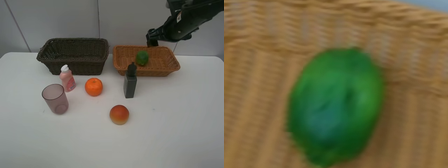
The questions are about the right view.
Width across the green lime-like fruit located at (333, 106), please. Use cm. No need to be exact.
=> 6 cm.
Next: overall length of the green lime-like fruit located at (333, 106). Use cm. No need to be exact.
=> 8 cm.
